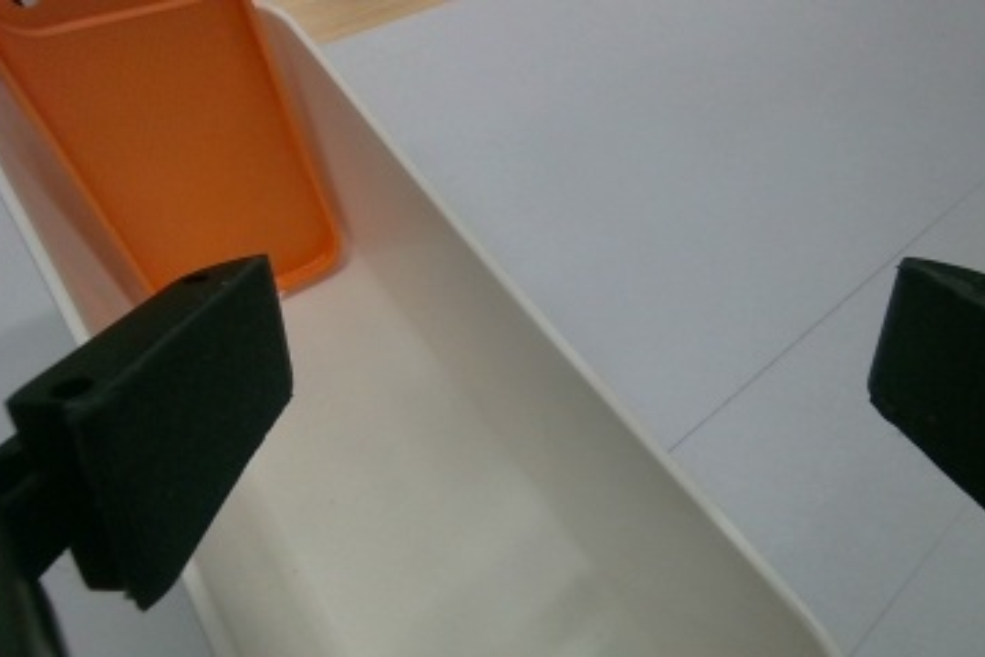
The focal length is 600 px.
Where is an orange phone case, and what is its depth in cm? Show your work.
Pixel: (140, 75)
Opposite edges: (66, 167), (280, 85)
Apparent span = √((280 − 66)² + (167 − 85)²) = 229 px
True span ≈ 7.4 cm
Depth = focal length × true span ÷ apparent span = 600 × 7.4 ÷ 229 = 19.4 cm
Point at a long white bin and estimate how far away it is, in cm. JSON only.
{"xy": [458, 518], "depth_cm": 21.3}
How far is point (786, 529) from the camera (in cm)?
22.7
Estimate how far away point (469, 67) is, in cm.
34.8
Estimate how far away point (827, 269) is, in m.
0.299
